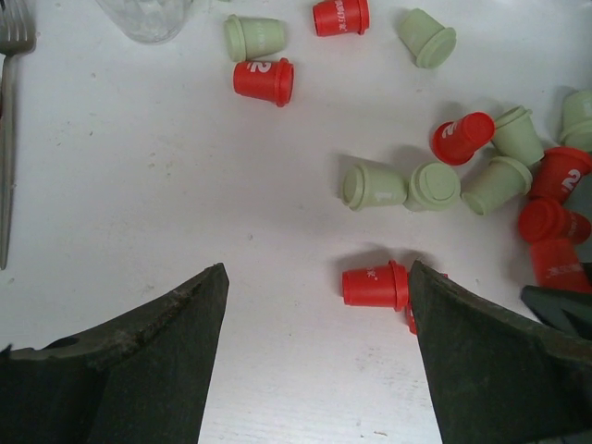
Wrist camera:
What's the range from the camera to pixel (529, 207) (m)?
That's 0.278 m.
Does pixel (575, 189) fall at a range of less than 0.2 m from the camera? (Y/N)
N.
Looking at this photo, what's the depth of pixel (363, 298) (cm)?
About 25.1 cm from the camera.
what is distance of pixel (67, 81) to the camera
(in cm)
Around 28.8 cm.
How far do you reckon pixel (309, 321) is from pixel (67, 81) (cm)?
About 27.0 cm, straight-line.
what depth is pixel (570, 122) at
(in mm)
About 296 mm from the camera.
